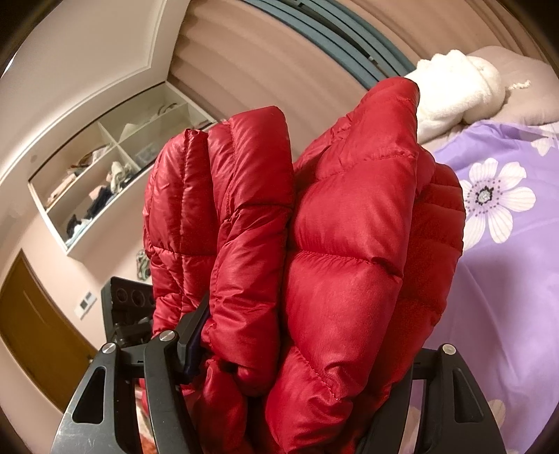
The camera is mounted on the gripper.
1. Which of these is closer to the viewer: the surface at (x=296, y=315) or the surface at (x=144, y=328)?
the surface at (x=296, y=315)
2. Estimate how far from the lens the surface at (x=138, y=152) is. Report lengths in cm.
about 131.1 cm
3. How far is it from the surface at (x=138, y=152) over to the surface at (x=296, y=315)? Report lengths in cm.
about 177.3 cm
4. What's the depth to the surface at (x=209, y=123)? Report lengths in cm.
about 159.2 cm
